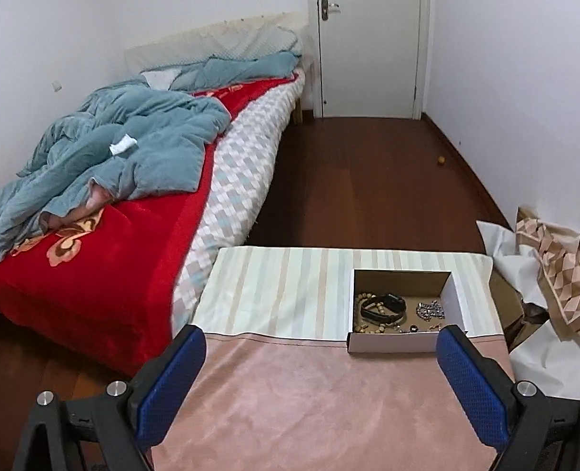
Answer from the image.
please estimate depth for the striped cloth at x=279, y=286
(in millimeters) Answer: 551
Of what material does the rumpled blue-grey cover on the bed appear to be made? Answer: Soft fabric
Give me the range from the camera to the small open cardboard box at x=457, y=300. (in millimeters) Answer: 401
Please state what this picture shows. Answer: The picture shows a bedroom in which an open box of small items rests on a cloth-covered surface in front of two gripper fingers, with a bed to the left.
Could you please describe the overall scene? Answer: The scene is a room with pale walls, a dark reddish-brown floor and a white door at the far end. A bed with red bedding and a rumpled blue-grey cover stands on the left, while crumpled white material and a patterned item lie on the right. In the foreground, two black and blue gripper fingers flank a surface covered with striped and pinkish-brown material, on which an open box holds small items.
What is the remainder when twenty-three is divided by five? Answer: The remainder is three.
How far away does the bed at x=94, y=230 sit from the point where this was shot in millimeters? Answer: 680
